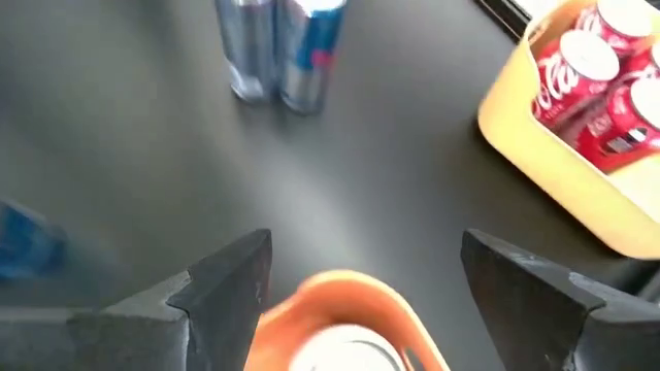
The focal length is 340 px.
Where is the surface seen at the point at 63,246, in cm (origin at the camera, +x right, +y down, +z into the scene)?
(-23.4, 5.2, 28.7)

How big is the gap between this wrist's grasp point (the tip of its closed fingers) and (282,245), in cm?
21.7

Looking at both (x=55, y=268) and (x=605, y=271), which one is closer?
(x=55, y=268)

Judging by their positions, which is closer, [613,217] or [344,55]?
[613,217]

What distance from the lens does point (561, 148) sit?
12.41 inches

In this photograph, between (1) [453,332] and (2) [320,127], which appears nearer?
(1) [453,332]

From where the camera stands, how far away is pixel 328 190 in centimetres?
34.5

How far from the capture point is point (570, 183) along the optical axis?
1.103 feet

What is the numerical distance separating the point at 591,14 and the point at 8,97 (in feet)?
1.926

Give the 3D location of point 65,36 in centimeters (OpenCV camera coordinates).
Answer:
(-30.5, -17.0, 37.6)

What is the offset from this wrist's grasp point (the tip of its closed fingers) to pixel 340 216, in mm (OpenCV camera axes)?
(-5, 12, 226)

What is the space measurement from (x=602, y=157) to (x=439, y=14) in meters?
0.298

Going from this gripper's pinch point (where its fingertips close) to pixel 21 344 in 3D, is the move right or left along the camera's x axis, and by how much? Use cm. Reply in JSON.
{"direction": "left", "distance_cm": 4.3}

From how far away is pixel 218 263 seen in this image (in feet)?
0.259

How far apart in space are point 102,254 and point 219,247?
98 mm

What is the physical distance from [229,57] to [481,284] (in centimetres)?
30.8

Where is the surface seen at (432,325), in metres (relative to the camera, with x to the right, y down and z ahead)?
(0.089, 0.126, 0.304)

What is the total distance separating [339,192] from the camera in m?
0.346

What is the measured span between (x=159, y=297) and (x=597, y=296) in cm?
8.4

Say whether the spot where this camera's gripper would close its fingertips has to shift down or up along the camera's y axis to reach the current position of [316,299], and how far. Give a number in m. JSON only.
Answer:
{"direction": "down", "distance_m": 0.055}

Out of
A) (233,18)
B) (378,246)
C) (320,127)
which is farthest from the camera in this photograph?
(320,127)

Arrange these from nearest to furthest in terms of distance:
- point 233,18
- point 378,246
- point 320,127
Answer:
point 233,18
point 378,246
point 320,127

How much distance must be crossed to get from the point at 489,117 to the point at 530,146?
0.056 metres

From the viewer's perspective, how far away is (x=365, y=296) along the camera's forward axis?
208 millimetres

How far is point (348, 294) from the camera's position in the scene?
8.36 inches

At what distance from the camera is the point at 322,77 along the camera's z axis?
335mm

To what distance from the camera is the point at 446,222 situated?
34.9 cm
